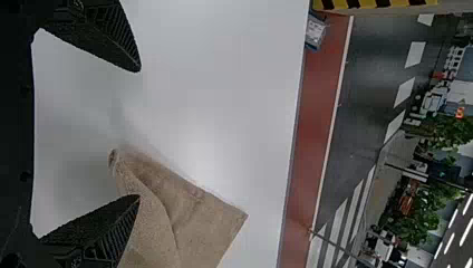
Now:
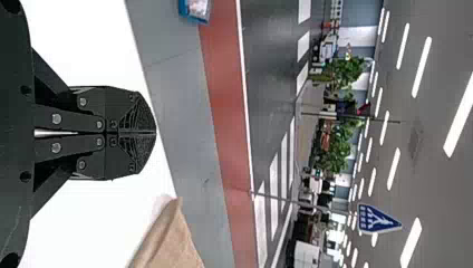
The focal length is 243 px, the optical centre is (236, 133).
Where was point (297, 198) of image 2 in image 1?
[357, 255]
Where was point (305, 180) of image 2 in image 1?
[370, 239]
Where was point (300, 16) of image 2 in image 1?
[409, 60]
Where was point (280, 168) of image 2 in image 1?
[346, 216]
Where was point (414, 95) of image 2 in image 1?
out of view
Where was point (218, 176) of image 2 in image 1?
[283, 203]
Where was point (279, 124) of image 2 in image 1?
[357, 169]
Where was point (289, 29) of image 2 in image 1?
[393, 72]
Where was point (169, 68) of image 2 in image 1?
hidden
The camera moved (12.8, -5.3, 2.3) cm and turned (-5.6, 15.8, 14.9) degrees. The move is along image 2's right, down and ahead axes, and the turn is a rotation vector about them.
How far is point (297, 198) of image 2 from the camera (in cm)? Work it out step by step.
In image 1: (357, 255)
Lens distortion: small
Corrected for the turn = (357, 255) rotated by (5.6, -15.8, -14.9) degrees = (300, 194)
Disparity in y = 194 - 198 = -4 px, too small to triangulate
Estimated depth ≈ 851.9 cm
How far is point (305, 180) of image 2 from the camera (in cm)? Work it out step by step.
In image 1: (370, 239)
Lens distortion: small
Corrected for the turn = (370, 239) rotated by (5.6, -15.8, -14.9) degrees = (307, 178)
Disparity in x = 307 - 305 = 2 px, too small to triangulate
Estimated depth ≈ 869.7 cm
